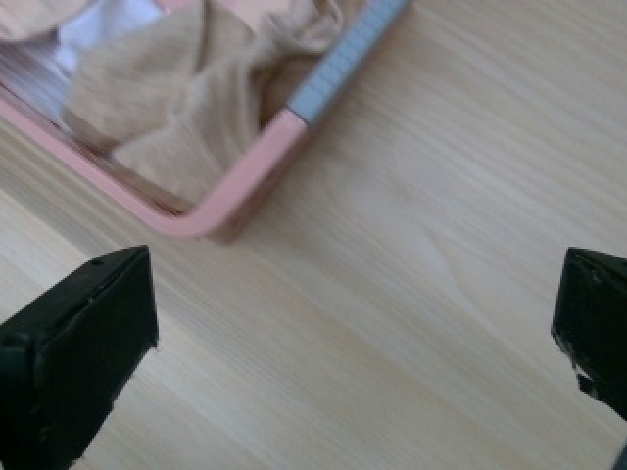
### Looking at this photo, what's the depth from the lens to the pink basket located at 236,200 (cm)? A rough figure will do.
15 cm.

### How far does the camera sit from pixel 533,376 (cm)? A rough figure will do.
22 cm.

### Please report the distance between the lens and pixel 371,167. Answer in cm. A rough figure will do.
24 cm.

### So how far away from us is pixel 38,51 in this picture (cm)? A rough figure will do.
25 cm.

